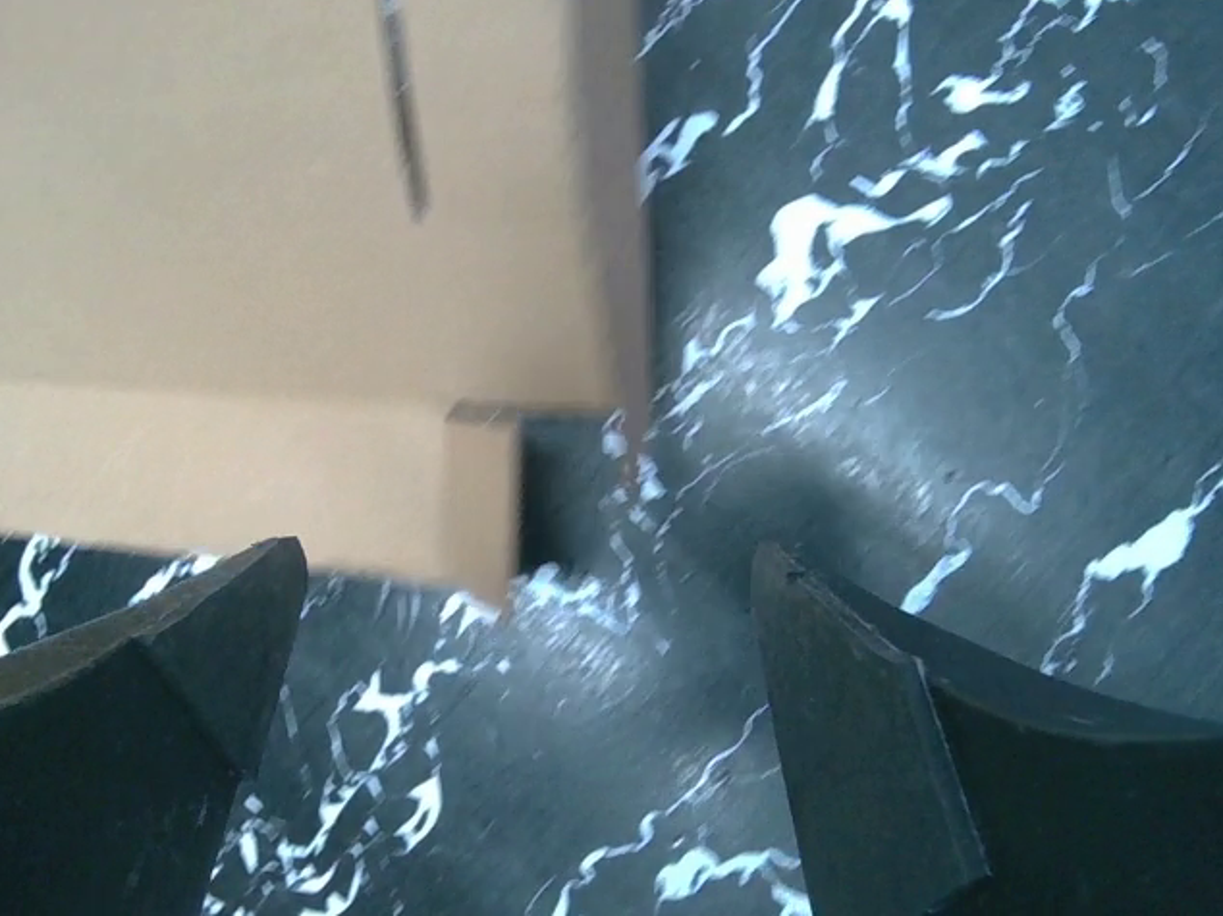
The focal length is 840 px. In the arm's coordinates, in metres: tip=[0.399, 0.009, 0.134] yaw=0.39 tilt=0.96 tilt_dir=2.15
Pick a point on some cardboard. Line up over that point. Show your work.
Cardboard: at (145, 396)
Going straight down, the gripper lands at: (629, 539)
Gap right in the image ~ -0.178 m
Gap up in the image ~ 0.051 m
Image right, in the arm's axes = (cos(yaw), sin(yaw)) = (cos(0.39), sin(0.39)) = (0.925, 0.380)
Image up, in the arm's axes = (-sin(yaw), cos(yaw)) = (-0.380, 0.925)
Move = gap right * image right + gap up * image up = -0.178 * (0.925, 0.380) + 0.051 * (-0.380, 0.925) = (-0.184, -0.020) m
Target = tip + move = (0.399, 0.009) + (-0.184, -0.020) = (0.215, -0.011) m
Length of the move = sqrt((-0.184)**2 + (-0.020)**2) = 0.185 m
Already lined up (within 0.02 m)? 0.185 >= 0.02, so no
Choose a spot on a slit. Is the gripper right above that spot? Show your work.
Slit: at (417, 207)
Going straight down, the gripper lands at: (629, 539)
Gap right in the image ~ -0.055 m
Gap up in the image ~ 0.096 m
Image right, in the arm's axes = (cos(yaw), sin(yaw)) = (cos(0.39), sin(0.39)) = (0.925, 0.380)
Image up, in the arm's axes = (-sin(yaw), cos(yaw)) = (-0.380, 0.925)
Move = gap right * image right + gap up * image up = -0.055 * (0.925, 0.380) + 0.096 * (-0.380, 0.925) = (-0.087, 0.068) m
Target = tip + move = (0.399, 0.009) + (-0.087, 0.068) = (0.312, 0.077) m
Length of the move = sqrt((-0.087)**2 + 0.068**2) = 0.110 m
Lined up (within 0.02 m)? 0.110 >= 0.02, so no
